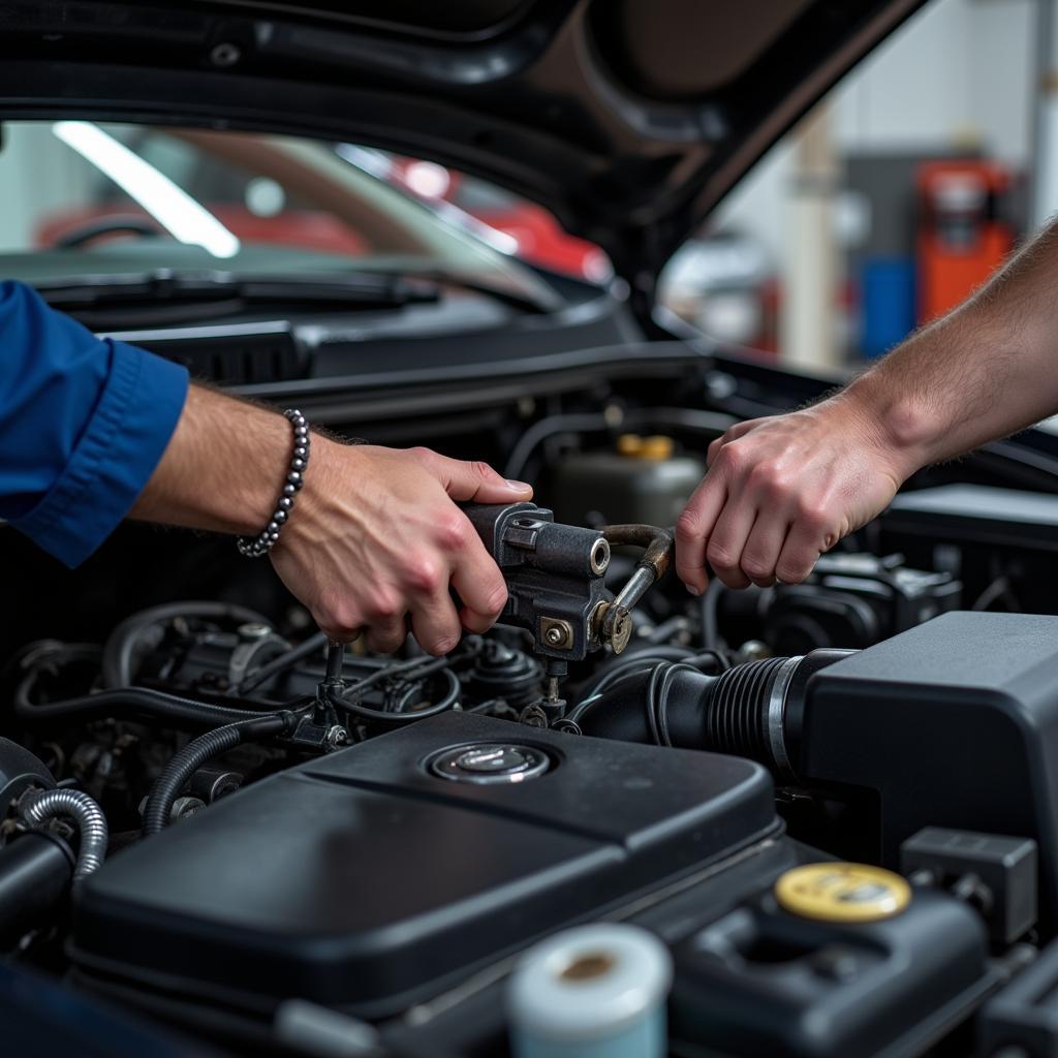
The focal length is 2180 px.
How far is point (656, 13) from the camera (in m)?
2.065
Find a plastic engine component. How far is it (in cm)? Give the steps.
Position in the image: (405, 867)
Endpoints: (72, 945), (770, 787)
Apparent size = sqrt((770 - 72)^2 + (945 - 787)^2) = 716 px
Real size ≈ 41.0 cm
Depth = focal length * real size / apparent size = 2180 * 41.0 / 716 = 124.8 cm
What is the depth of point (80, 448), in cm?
141.0
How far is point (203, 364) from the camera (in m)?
1.848
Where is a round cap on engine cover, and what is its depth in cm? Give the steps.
Position in the image: (591, 995)
Endpoints: (509, 1014), (670, 975)
Apparent size = sqrt((670 - 509)^2 + (1014 - 975)^2) = 166 px
Real size ≈ 8.2 cm
Depth = focal length * real size / apparent size = 2180 * 8.2 / 166 = 107.7 cm
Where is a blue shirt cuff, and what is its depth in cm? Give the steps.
Position in the image: (112, 455)
Endpoints: (54, 555), (164, 360)
Apparent size = sqrt((164 - 54)^2 + (555 - 360)^2) = 224 px
Real size ≈ 14.7 cm
Depth = focal length * real size / apparent size = 2180 * 14.7 / 224 = 143.1 cm
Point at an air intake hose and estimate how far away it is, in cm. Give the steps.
Position in the image: (714, 709)
Endpoints: (577, 713), (851, 652)
Apparent size = sqrt((851 - 577)^2 + (713 - 652)^2) = 281 px
Real size ≈ 19.6 cm
Depth = focal length * real size / apparent size = 2180 * 19.6 / 281 = 152.1 cm
